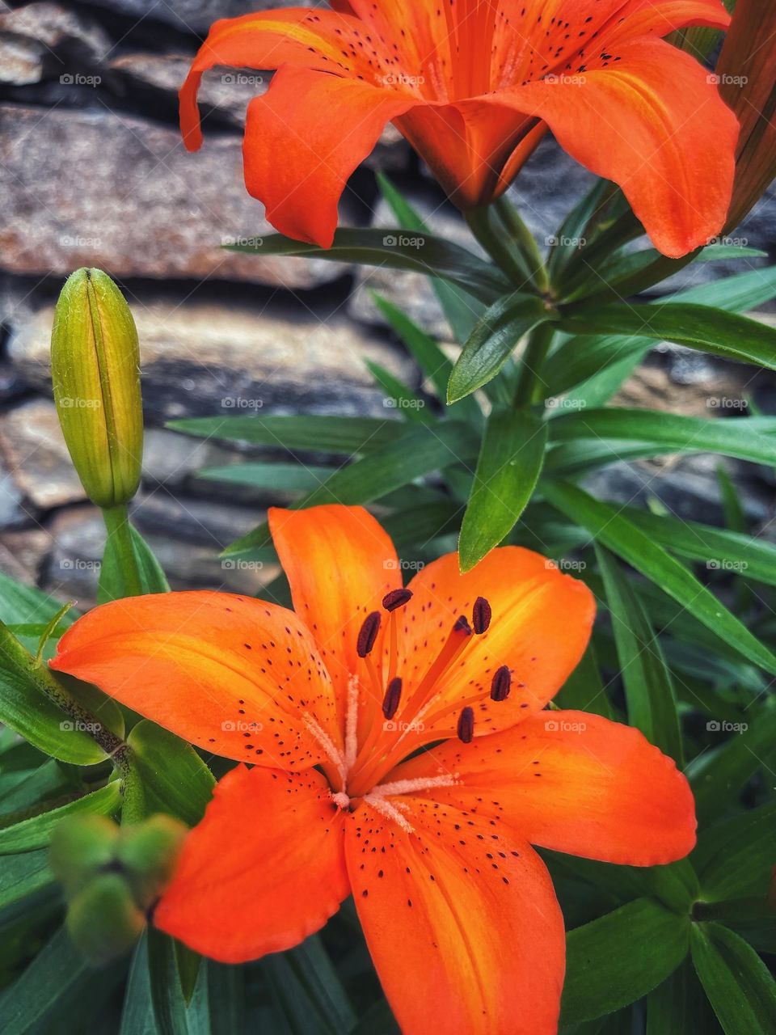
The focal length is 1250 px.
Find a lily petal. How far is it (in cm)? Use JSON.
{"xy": [571, 787], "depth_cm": 31.1}
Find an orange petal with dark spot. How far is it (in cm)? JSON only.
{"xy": [210, 673], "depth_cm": 29.8}
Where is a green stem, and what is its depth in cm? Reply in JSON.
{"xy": [524, 243], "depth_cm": 38.5}
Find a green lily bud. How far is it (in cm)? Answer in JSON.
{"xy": [99, 385], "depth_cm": 30.9}
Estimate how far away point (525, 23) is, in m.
0.34
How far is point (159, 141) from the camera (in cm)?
54.4
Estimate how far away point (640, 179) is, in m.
0.28
